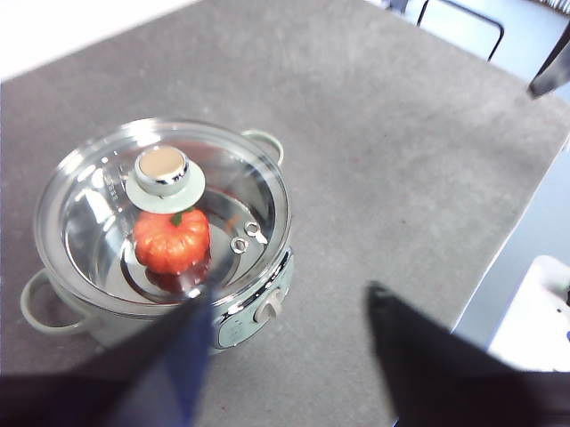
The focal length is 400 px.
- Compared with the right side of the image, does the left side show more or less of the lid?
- more
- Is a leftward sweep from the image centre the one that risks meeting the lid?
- yes
